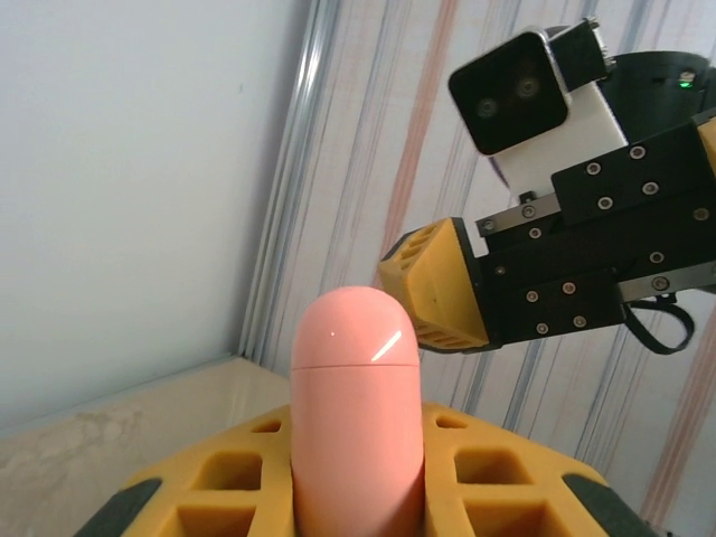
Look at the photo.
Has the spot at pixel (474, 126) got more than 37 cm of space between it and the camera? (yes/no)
No.
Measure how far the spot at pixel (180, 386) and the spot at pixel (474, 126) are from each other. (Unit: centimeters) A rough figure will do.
Around 70 cm, point to point.
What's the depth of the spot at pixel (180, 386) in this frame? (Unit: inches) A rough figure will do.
Its depth is about 29 in.
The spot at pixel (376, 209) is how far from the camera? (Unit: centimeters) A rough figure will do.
The depth is 84 cm.
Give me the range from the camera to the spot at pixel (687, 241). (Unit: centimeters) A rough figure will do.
Roughly 17 cm.
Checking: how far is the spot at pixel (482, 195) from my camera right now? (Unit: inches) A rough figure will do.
The spot at pixel (482, 195) sits about 30 in away.
